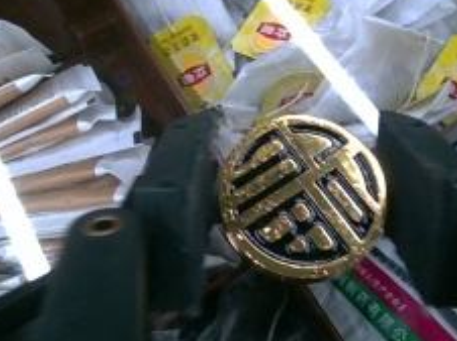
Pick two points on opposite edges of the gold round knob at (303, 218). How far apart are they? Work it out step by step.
Actual size ≈ 3.3 cm
Opposite edges: (303, 116), (303, 279)
Apparent size = 279 − 116 = 163 px
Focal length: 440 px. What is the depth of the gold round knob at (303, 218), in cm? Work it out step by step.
Depth = focal length × actual size ÷ apparent size = 440 × 3.3 ÷ 163 = 8.9 cm
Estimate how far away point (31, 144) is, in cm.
13.9
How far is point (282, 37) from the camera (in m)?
0.15
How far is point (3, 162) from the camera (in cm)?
13.5
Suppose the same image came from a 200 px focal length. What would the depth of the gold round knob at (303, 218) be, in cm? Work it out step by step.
Depth = focal length × actual size ÷ apparent size = 200 × 3.3 ÷ 163 = 4.0 cm
